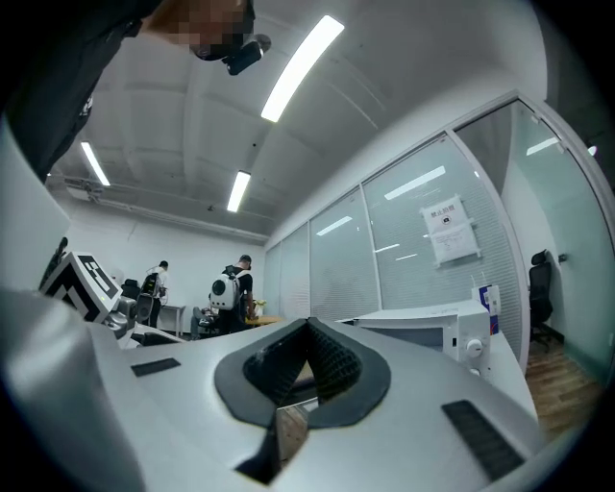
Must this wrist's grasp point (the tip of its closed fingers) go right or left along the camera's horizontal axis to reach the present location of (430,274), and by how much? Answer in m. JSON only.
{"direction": "right", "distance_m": 0.903}

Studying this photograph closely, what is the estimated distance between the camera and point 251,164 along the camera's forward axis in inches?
104.86

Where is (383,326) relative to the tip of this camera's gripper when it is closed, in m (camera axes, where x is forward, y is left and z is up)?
(0.284, -0.245, -0.199)

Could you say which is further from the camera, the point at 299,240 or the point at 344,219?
the point at 299,240

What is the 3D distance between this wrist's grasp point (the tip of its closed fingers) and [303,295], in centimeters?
214.0

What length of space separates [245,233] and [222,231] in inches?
23.23

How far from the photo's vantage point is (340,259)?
165.4 cm

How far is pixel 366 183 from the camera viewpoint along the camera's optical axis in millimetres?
1533

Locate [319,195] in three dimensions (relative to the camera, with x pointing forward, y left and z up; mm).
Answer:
(2281, -190, 817)

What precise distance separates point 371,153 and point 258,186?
8.381 feet

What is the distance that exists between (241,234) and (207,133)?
2.445 m

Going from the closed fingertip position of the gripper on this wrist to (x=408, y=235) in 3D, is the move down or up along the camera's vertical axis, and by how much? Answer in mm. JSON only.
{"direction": "up", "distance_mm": 135}

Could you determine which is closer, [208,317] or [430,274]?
[430,274]

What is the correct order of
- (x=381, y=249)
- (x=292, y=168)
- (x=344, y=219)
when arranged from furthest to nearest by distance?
(x=292, y=168) > (x=344, y=219) > (x=381, y=249)

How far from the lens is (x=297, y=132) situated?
202.9 centimetres

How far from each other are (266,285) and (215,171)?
2935 millimetres

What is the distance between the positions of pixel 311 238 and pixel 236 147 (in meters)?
2.248

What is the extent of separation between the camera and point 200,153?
2239mm

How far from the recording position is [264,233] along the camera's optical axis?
3996 millimetres

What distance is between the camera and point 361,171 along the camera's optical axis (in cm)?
161.8

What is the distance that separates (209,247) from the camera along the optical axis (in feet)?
10.722

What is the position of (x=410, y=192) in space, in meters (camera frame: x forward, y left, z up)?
(1.090, -0.913, 0.472)

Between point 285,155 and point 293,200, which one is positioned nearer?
point 285,155

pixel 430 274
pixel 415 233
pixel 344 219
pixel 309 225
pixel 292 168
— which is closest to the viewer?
pixel 430 274

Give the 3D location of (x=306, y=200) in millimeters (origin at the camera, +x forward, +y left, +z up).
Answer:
(2604, 33, 838)

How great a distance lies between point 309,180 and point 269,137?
1060 mm

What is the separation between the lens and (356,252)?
1.486m
